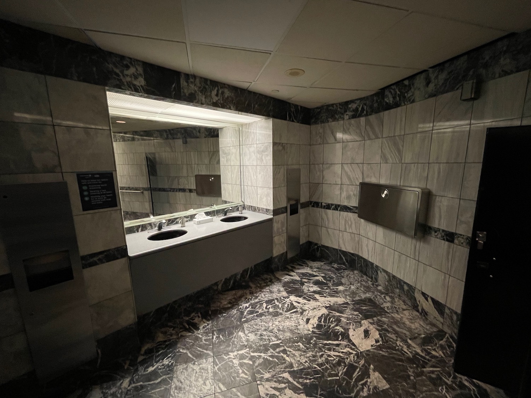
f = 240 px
What's the physical length of the marble wall tile @ 77,103?
1) 0.34 m 2) 0.18 m
1) 0.34 m
Give the 3D distance separating the black marble border tile @ 103,257 and the marble wall tile @ 77,103.
1) 0.44 m 2) 0.81 m
2) 0.81 m
i need the depth for the marble wall tile @ 77,103
1) 3.90 m 2) 1.21 m 3) 7.00 m 4) 2.17 m
2) 1.21 m
